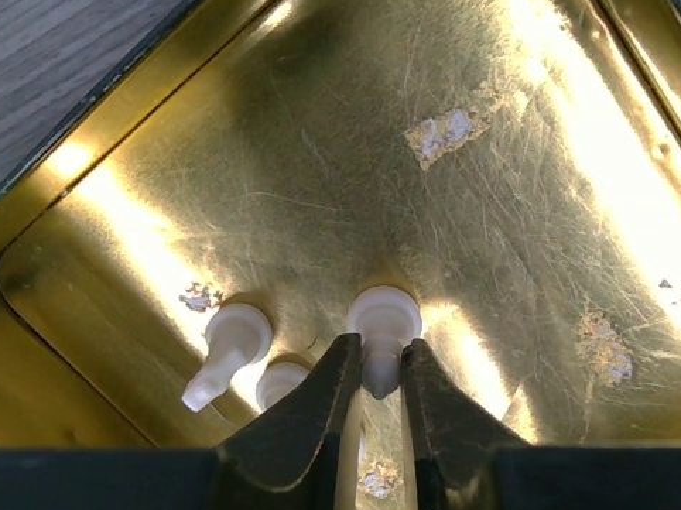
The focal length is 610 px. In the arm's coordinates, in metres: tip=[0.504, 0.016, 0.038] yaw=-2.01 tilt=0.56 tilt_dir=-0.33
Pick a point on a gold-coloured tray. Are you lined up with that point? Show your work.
Gold-coloured tray: at (430, 113)
Where the gripper would land: (378, 349)
Offset right in the picture ≈ 0.011 m
Offset up in the picture ≈ 0.054 m
Picture right, in the arm's axes = (cos(yaw), sin(yaw)) = (cos(-2.01), sin(-2.01)) = (-0.425, -0.905)
Picture up, in the arm's axes = (-sin(yaw), cos(yaw)) = (0.905, -0.425)
Move = offset right · picture right + offset up · picture up = 0.011 · (-0.425, -0.905) + 0.054 · (0.905, -0.425) = (0.044, -0.033) m
New position = tip + move = (0.504, 0.016) + (0.044, -0.033) = (0.548, -0.017) m
Length of the move = √(0.044² + (-0.033)²) = 0.055 m
Lined up (within 0.02 m)? 0.055 ≥ 0.02, so no
